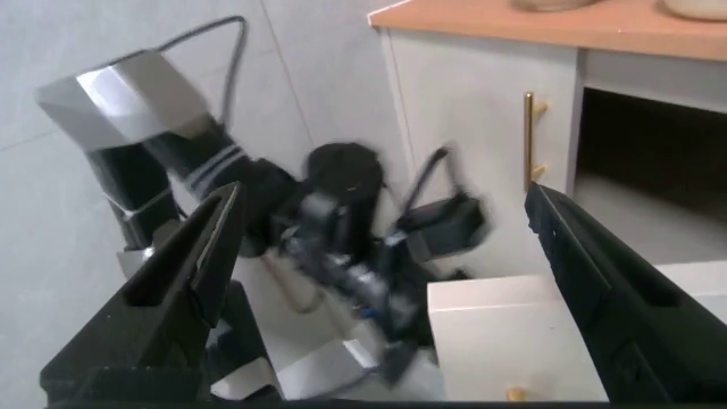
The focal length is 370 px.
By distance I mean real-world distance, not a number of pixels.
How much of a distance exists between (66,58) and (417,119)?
0.581m

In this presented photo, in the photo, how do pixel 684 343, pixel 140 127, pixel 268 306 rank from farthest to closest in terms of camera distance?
pixel 268 306 → pixel 140 127 → pixel 684 343

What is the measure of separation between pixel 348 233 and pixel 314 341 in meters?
0.859

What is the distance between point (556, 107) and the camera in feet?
1.416

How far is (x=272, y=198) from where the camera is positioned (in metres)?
0.306

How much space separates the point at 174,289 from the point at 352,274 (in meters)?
0.213

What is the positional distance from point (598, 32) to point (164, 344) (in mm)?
421

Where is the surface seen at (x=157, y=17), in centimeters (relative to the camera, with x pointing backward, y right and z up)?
(-56.7, -31.3, 28.5)

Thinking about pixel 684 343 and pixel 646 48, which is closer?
pixel 684 343

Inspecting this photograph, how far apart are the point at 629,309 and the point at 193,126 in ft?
1.063

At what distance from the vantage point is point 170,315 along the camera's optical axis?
74 mm

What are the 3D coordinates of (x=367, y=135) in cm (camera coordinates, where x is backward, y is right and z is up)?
(-80.0, 1.1, 14.6)

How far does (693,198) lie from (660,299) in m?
0.711

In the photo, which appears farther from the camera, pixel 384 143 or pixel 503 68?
pixel 384 143

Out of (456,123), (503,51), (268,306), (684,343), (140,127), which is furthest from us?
(268,306)

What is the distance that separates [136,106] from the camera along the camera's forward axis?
0.980ft

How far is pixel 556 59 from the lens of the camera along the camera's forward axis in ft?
1.318

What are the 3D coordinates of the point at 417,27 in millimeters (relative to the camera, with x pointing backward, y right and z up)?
(-581, 86, 275)

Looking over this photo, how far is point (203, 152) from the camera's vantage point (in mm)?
315

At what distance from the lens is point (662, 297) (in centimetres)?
7.8

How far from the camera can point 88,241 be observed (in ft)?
2.183

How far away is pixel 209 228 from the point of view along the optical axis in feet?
0.313

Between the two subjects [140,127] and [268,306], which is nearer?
[140,127]
